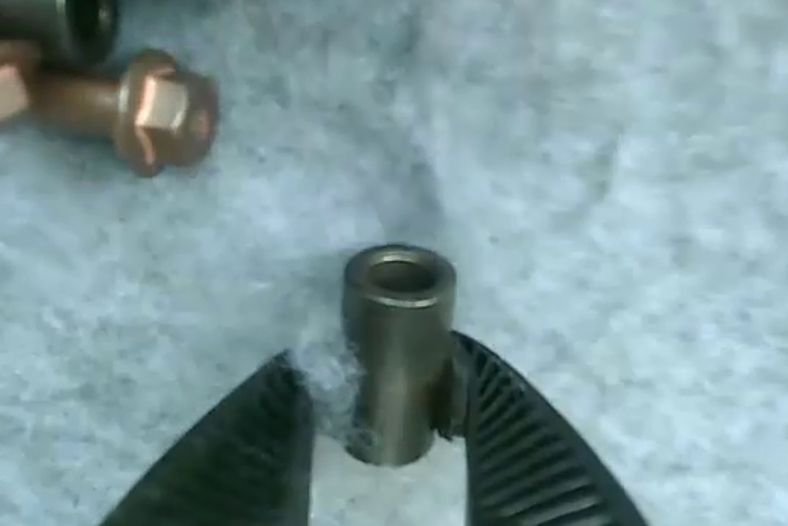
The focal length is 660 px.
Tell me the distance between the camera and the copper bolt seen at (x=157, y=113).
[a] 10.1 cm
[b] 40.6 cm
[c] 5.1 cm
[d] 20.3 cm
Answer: [a]
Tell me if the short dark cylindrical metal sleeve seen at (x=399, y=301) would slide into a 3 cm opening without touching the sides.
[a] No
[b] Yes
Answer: [b]
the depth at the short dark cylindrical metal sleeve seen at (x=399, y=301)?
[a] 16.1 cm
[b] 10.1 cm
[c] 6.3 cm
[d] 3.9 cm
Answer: [b]
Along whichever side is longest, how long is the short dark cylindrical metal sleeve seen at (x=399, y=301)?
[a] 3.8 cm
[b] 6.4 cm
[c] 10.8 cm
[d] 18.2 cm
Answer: [a]
